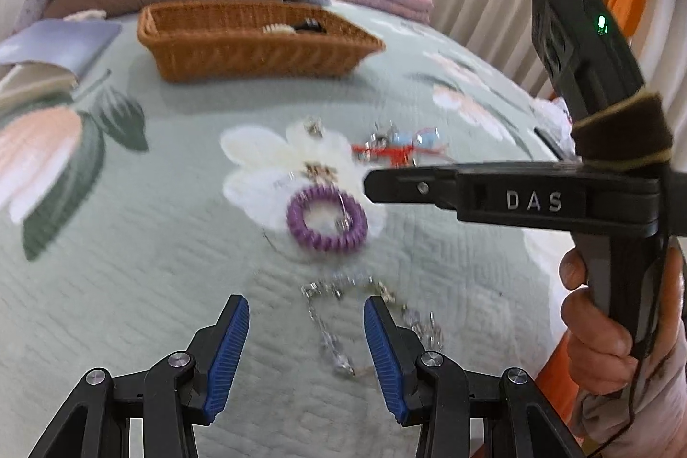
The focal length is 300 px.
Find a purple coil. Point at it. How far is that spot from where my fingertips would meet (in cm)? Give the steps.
Where the fingertips would meet: at (308, 302), depth ≈ 13.1 cm
Purple coil: at (350, 240), depth ≈ 17.8 cm
Forward = object depth − fingertip depth = 17.8 − 13.1 = 4.7 cm
Right of the fingertips ≈ 2.6 cm
Down from the fingertips ≈ -2.6 cm
Distance = √(forward² + right² + down²) = √(4.7² + 2.6² + (-2.6)²) = 6.0 cm
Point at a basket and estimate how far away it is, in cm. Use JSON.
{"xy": [193, 39], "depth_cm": 21.0}
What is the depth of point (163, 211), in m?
0.165
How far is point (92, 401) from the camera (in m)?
0.052
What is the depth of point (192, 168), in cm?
19.2
